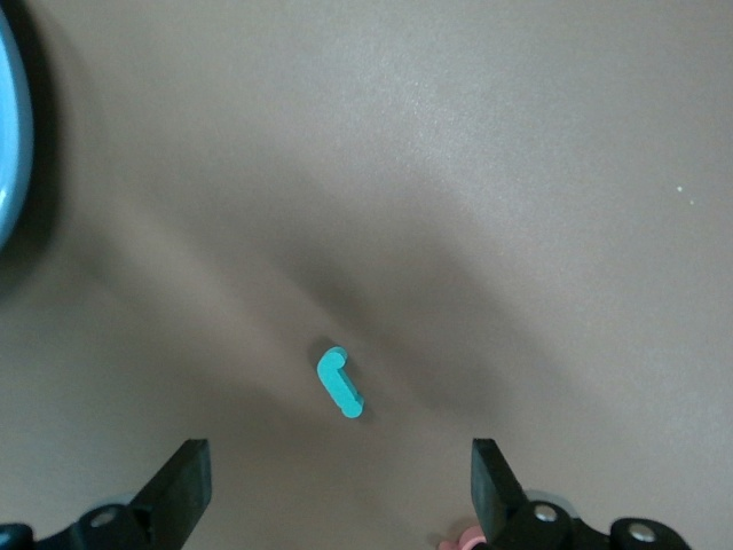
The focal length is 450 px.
Q: What's the straight-line gap from fingertip to the blue plate at 16,189 (millimetres)? No need to be exact. Leave out the unit.
A: 169
